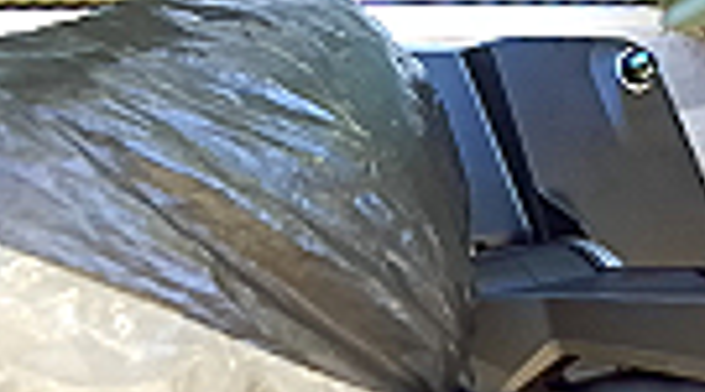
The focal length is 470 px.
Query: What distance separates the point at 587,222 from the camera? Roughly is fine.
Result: Depth: 53 centimetres.
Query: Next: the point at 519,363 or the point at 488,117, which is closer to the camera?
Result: Closer: the point at 519,363
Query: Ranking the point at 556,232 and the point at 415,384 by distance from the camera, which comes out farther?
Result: The farther one is the point at 556,232.
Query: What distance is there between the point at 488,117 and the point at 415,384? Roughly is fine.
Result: 48 centimetres or so.
